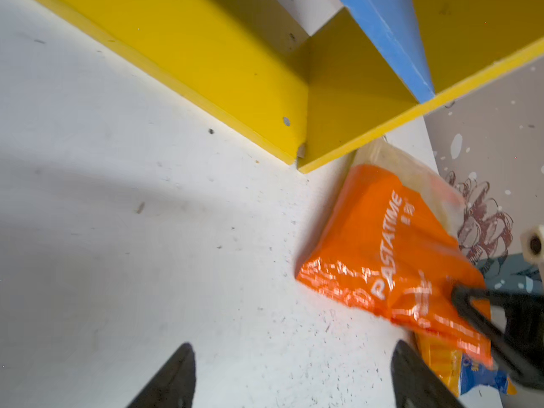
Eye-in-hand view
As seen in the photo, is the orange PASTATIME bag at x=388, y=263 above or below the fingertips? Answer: The orange PASTATIME bag at x=388, y=263 appears above the fingertips in the photo.
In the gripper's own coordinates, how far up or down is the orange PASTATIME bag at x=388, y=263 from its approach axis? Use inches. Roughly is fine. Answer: Go 4 inches down.
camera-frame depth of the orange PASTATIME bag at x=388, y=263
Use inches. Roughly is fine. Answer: Maybe 11 inches.
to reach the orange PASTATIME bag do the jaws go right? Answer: Yes.
